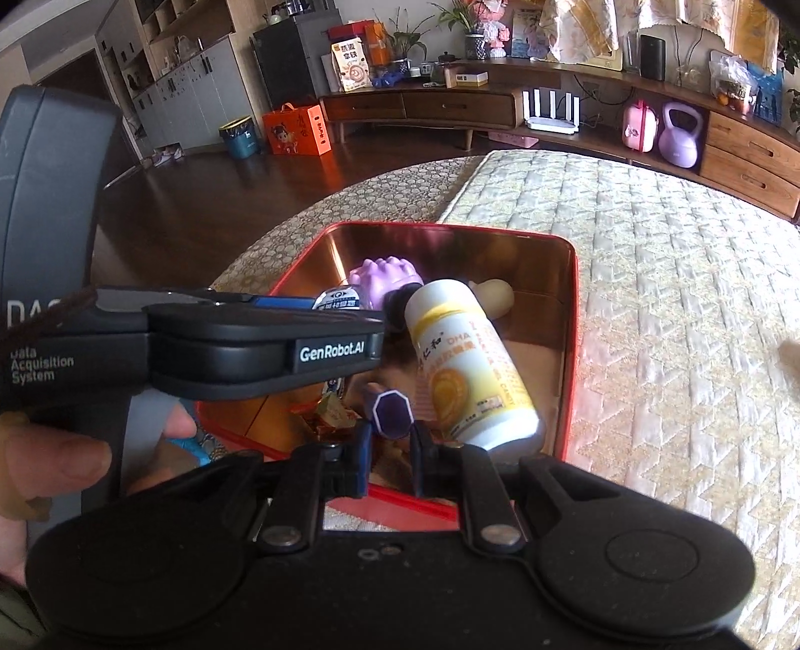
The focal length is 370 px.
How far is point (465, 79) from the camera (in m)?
1.369
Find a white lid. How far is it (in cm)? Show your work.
Position in the image: (440, 292)
Opposite edges: (405, 310), (473, 293)
Apparent size = √((473 − 405)² + (310 − 293)²) = 70 px
Physical size ≈ 4.0 cm
Distance from the camera = focal length × physical size / apparent size = 370 × 4.0 / 70 = 21.1 cm
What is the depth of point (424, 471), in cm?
9.5
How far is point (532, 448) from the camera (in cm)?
14.2
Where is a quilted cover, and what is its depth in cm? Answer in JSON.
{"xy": [687, 398], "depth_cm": 18.7}
